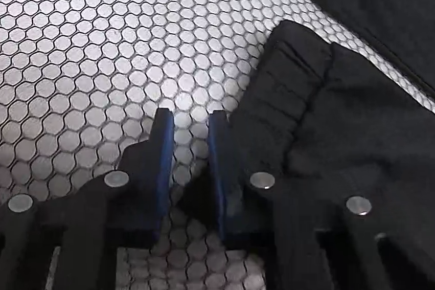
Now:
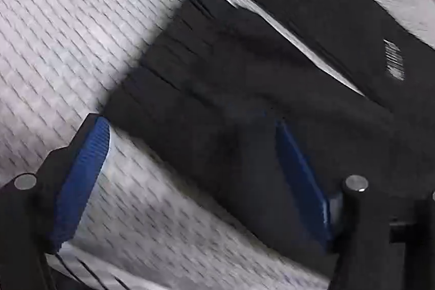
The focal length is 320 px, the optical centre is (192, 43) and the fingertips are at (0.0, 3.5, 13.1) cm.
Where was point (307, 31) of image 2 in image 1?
[397, 53]
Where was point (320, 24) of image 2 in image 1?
[408, 43]
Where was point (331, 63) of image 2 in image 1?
[423, 89]
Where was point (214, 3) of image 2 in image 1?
[309, 48]
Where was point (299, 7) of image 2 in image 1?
[387, 25]
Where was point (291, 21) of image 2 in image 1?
[379, 42]
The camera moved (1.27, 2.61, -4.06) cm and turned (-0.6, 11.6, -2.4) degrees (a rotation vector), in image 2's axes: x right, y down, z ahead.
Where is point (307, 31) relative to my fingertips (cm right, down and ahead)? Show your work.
Same point in image 1: (397, 53)
Lens distortion: too large to triangulate
Estimated depth ≈ 28.8 cm
Right of the camera ≈ 10.9 cm
Down from the camera ≈ -1.1 cm
Offset = (right, down, depth) − fingertips = (10.9, -1.1, 28.8) − (0.0, 3.5, 13.1) = (10.9, -4.6, 15.7) cm
Is that point where the fingertips would close? no
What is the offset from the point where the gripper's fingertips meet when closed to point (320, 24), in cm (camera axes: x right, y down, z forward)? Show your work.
Same point in image 1: (408, 43)
Lens distortion: too large to triangulate
Estimated depth ≈ 30.3 cm
Right of the camera ≈ 12.9 cm
Down from the camera ≈ -1.9 cm
Offset = (right, down, depth) − fingertips = (12.9, -1.9, 30.3) − (0.0, 3.5, 13.1) = (12.9, -5.4, 17.2) cm
Is that point where the fingertips would close? no
